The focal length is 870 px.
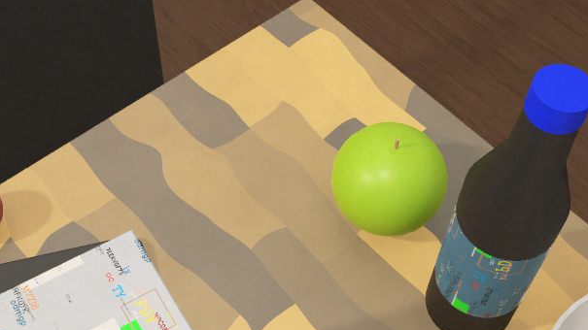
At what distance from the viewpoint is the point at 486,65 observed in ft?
5.283

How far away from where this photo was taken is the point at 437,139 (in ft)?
2.237

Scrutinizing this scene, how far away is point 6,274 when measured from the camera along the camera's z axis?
0.594 m

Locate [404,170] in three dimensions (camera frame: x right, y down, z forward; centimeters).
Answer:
(7.3, 0.4, 57.6)

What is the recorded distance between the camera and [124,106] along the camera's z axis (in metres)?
1.176

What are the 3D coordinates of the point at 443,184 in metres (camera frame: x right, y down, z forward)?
(0.102, 0.014, 0.594)

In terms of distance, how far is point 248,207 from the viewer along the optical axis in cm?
64.1

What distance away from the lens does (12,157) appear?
108.4cm

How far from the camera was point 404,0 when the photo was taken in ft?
5.578

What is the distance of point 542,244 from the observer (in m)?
0.480
